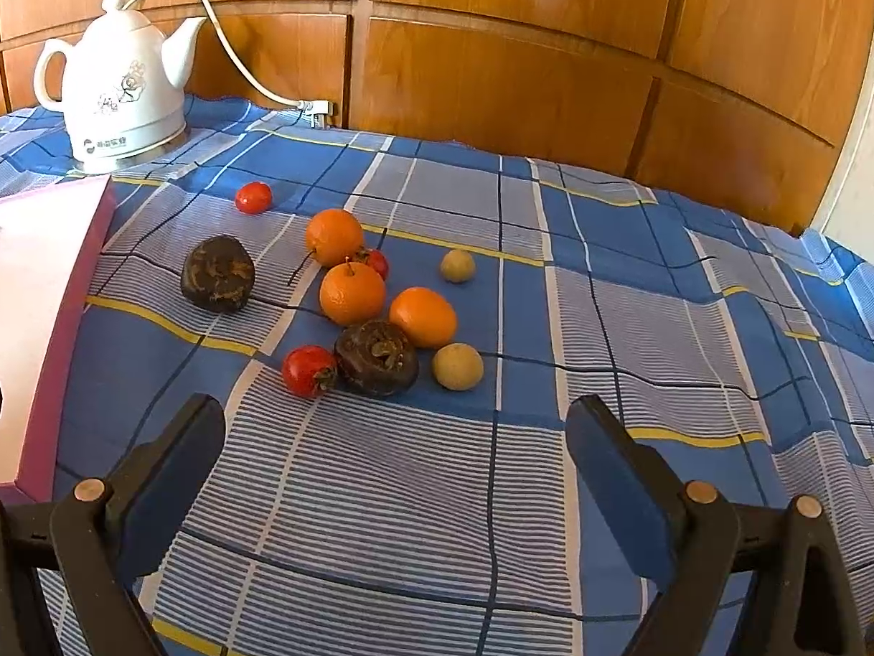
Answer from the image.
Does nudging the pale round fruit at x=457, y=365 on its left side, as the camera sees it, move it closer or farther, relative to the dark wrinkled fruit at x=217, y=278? farther
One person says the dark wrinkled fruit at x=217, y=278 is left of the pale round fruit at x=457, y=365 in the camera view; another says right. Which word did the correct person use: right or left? left
